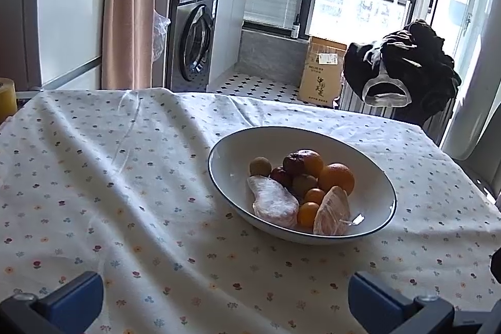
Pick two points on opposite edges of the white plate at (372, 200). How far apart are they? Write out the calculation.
Physical size ~ 20.3 cm
Edge pixels: (208, 161), (394, 211)
Size in the image = sqrt((394 - 208)**2 + (211 - 161)**2) = 193 px
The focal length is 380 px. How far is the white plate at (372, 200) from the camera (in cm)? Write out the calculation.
Distance = focal length * physical size / size in the image = 380 * 20.3 / 193 = 40.0 cm
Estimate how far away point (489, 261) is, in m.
0.368
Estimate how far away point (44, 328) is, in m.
0.076
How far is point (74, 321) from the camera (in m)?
0.109
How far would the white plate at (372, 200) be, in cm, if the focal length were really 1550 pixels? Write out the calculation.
Distance = focal length * physical size / size in the image = 1550 * 20.3 / 193 = 163.0 cm
